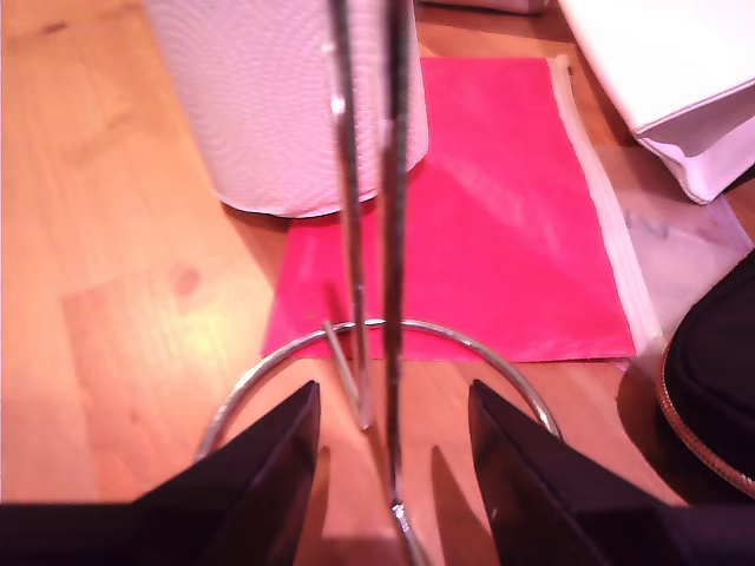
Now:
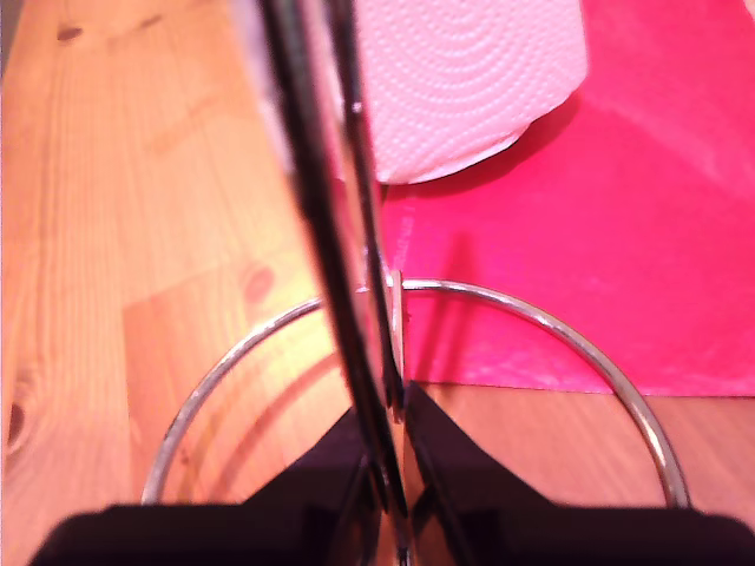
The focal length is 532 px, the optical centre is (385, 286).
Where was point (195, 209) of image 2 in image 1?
[121, 215]
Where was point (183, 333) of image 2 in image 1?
[121, 320]
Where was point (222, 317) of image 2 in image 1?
[157, 308]
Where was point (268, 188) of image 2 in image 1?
[190, 202]
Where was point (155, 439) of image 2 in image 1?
[105, 403]
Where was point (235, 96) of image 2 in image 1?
[152, 115]
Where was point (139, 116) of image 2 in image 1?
[54, 122]
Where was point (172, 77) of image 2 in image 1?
[85, 88]
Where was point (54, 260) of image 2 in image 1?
out of view
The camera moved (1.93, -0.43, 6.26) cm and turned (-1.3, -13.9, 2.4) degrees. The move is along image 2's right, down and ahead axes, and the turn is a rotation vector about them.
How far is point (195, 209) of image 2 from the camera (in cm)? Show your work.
Match in image 1: (121, 215)
Lens distortion: small
Without the rotation = (121, 215) rotated by (1.3, 13.9, -2.4) degrees = (264, 217)
Parallax in x = 264 − 195 = 69 px
Pixels from centre = 264 − 385 = -121 px
Depth = (focal length × move right − pixels from centre × move ahead) ÷ parallax = (532 × 1.93 − (-121) × 6.26) ÷ 69 = (1026.76 − (-757.46)) ÷ 69 = 1784.22 ÷ 69 = 25.9 cm
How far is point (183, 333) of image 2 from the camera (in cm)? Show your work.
Match in image 1: (121, 320)
Lens distortion: small
Without the rotation = (121, 320) rotated by (1.3, 13.9, -2.4) degrees = (269, 313)
Parallax in x = 269 − 183 = 86 px
Pixels from centre = 269 − 385 = -116 px
Depth = (focal length × move right − pixels from centre × move ahead) ÷ parallax = (532 × 1.93 − (-116) × 6.26) ÷ 86 = (1026.76 − (-726.16)) ÷ 86 = 1752.92 ÷ 86 = 20.4 cm
